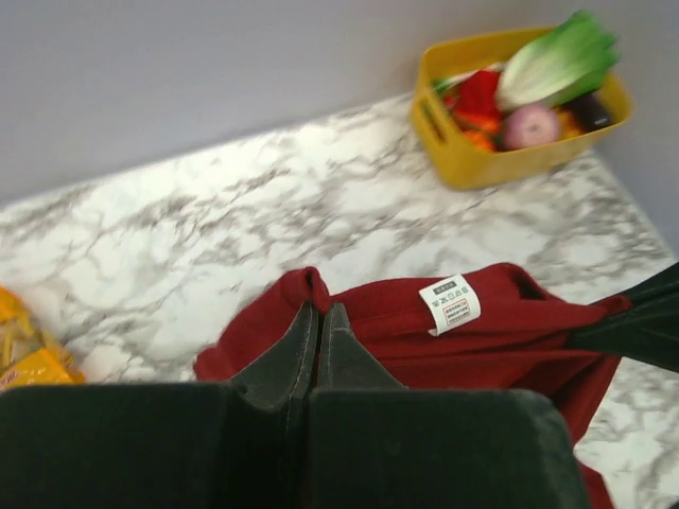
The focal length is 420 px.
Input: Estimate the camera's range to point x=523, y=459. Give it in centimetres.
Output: approx. 3.0 cm
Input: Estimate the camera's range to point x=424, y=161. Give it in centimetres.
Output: approx. 67.7 cm
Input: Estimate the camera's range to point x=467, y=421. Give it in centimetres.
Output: approx. 3.2 cm
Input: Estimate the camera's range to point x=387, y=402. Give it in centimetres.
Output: approx. 3.3 cm
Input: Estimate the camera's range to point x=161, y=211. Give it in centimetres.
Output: approx. 57.7 cm
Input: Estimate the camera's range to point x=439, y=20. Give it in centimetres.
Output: approx. 61.0 cm
